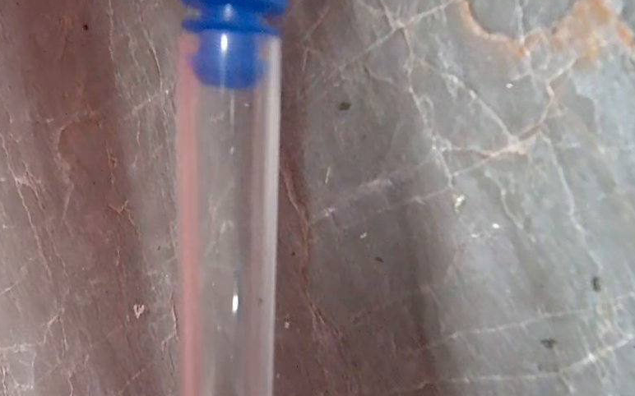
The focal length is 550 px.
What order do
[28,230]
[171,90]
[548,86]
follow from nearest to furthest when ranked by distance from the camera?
[548,86], [171,90], [28,230]

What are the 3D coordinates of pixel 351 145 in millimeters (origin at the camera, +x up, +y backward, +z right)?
(12, -137, 7)

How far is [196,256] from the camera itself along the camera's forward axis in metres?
0.081

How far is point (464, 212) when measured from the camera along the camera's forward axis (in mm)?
126

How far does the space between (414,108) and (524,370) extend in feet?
0.187

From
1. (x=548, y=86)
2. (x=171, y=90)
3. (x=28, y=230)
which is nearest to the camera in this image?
(x=548, y=86)

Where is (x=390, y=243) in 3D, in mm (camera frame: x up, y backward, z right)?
(-10, -135, 16)

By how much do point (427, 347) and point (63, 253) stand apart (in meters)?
0.138

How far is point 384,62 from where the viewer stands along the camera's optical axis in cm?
13.1

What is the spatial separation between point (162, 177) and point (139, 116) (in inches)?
0.79

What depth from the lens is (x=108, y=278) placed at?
0.187m

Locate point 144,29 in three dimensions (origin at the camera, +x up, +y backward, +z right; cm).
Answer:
(4.8, -16.5, -5.4)

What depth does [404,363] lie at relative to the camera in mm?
138

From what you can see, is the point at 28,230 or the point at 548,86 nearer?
the point at 548,86

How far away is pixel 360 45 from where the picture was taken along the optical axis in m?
0.133

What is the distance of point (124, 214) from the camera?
0.588 ft

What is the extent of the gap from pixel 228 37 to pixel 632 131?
0.252 ft

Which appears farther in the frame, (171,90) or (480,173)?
(171,90)

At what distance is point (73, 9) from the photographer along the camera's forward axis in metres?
0.179

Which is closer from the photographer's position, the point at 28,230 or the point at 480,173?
the point at 480,173

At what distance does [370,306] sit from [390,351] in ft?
0.036

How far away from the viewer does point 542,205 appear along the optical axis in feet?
0.391
